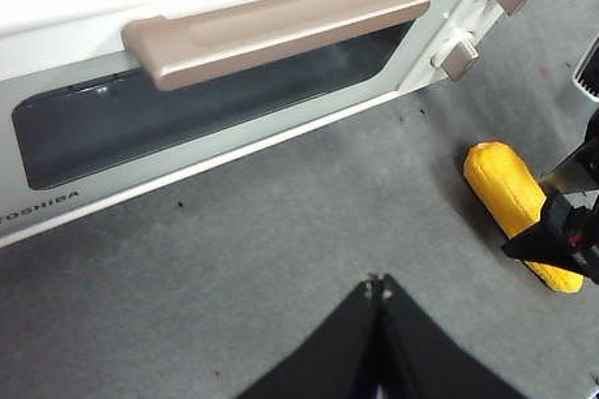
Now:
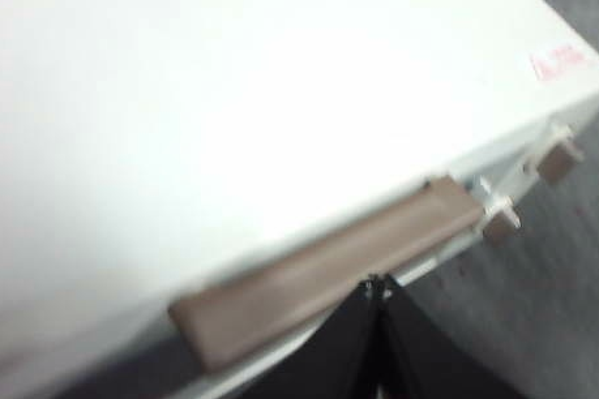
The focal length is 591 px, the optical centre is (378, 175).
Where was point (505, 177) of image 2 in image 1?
[464, 1]
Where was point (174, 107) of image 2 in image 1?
out of view
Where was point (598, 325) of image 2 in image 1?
[545, 171]
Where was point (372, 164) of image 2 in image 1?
out of view
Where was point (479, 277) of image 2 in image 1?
[439, 118]
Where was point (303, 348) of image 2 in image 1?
on the gripper
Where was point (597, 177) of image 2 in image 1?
[566, 43]
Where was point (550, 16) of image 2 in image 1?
out of view
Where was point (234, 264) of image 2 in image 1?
out of view
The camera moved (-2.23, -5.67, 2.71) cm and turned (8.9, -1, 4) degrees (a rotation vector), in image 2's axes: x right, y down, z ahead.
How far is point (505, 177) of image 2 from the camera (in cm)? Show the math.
Match in image 1: (464, 1)
Lens distortion: small
Corrected for the turn = (464, 1) rotated by (-8.9, 1, -4) degrees = (463, 91)
Disparity in y = 91 − 177 = -86 px
Pixels from centre = 91 − 175 = -84 px
Depth = (focal length × move down − pixels from centre × move ahead) / disparity = (591 × (-5.67) − (-84) × 2.71) / (-86) = (-3350.97 − (-227.64)) / (-86) = -3123.33 / (-86) = 36.3 cm
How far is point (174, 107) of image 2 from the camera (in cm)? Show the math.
Match in image 1: out of view, so can't triangulate
Depth by eye ≈ 23.2 cm
